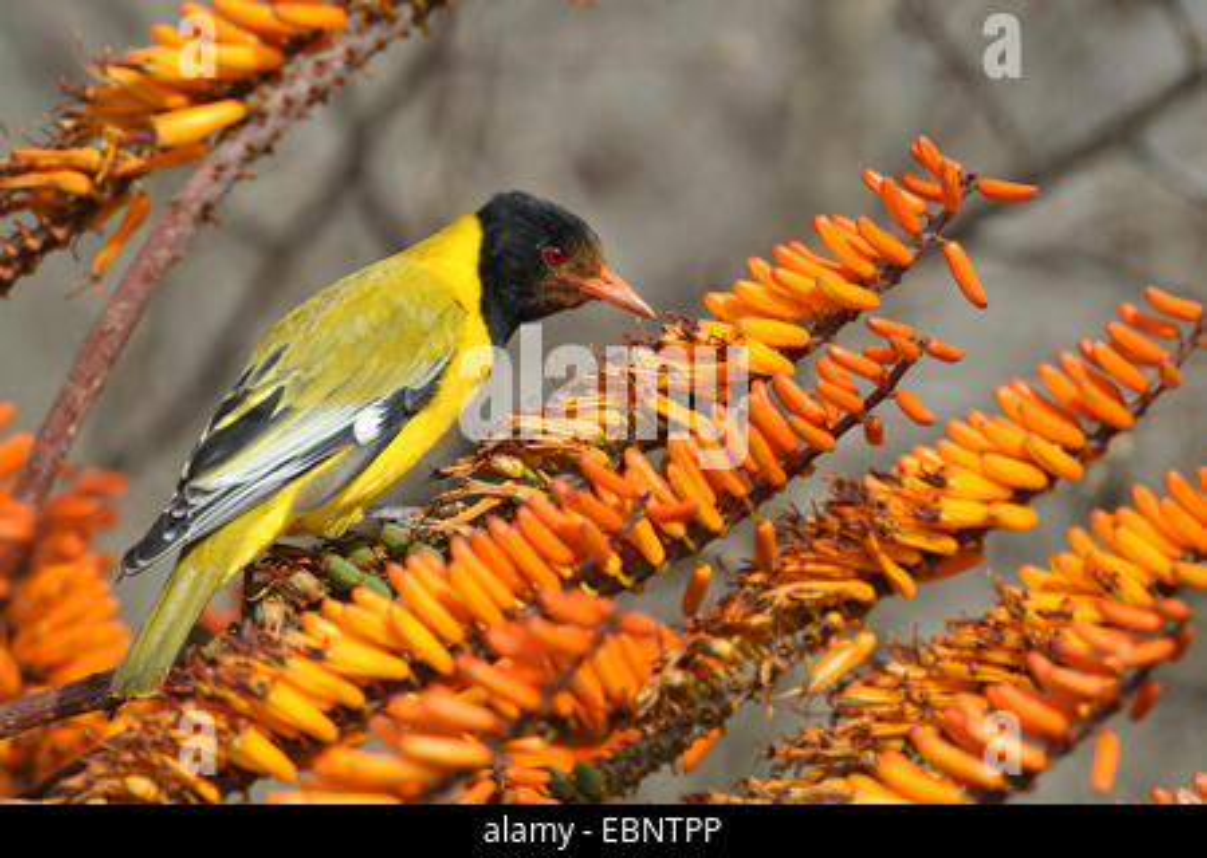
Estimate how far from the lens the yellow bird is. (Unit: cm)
58.8

